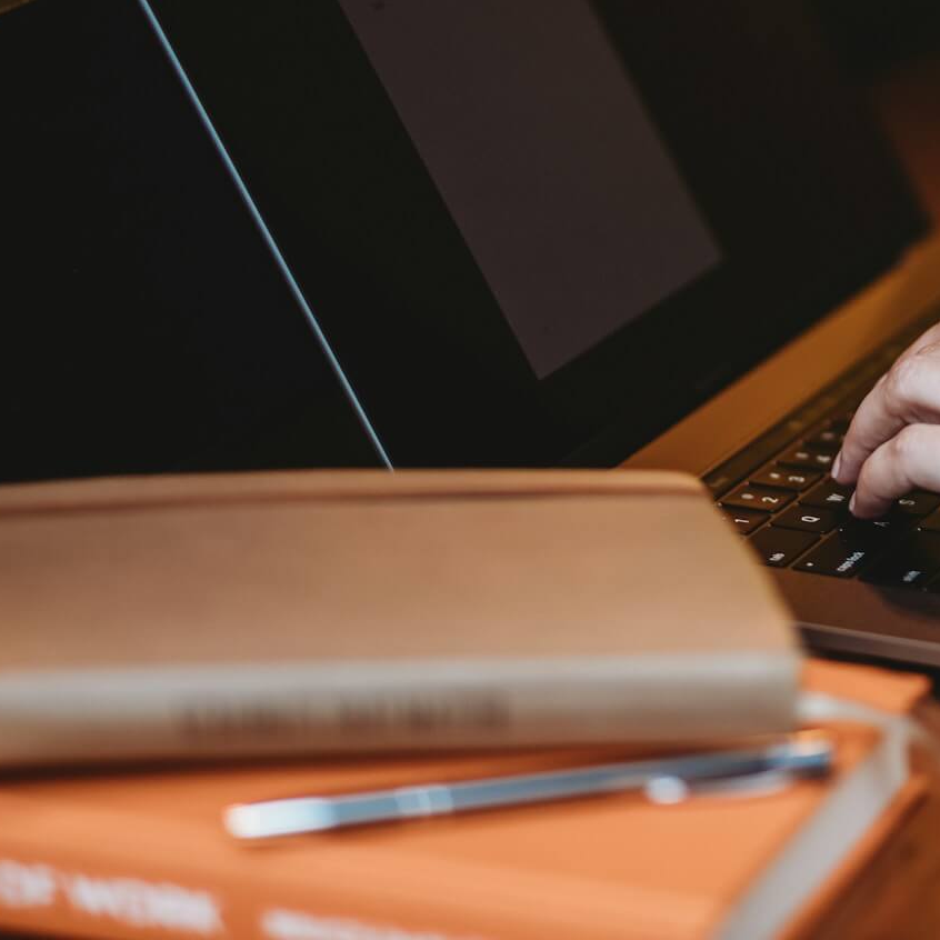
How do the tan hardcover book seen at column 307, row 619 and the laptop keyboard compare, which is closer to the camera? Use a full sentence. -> Of the tan hardcover book seen at column 307, row 619 and the laptop keyboard, the one in front from the camera's view is the tan hardcover book.
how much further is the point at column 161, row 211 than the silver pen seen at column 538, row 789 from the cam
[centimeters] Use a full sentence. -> Measured from the camera, the point at column 161, row 211 sits behind the silver pen seen at column 538, row 789 by 24.9 cm.
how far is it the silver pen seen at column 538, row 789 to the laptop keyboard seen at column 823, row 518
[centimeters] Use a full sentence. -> In the real scene, the silver pen seen at column 538, row 789 and the laptop keyboard seen at column 823, row 518 are separated by 21.4 cm, point to point.
